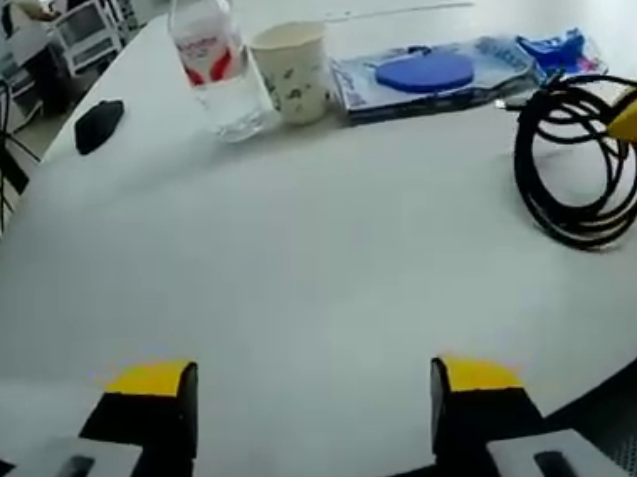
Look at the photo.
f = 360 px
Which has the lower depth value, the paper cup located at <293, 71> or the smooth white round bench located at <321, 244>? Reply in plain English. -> Looking at the paper cup located at <293, 71> and the smooth white round bench located at <321, 244>, the camera sits closer to the smooth white round bench.
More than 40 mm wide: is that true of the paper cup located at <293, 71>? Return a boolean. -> true
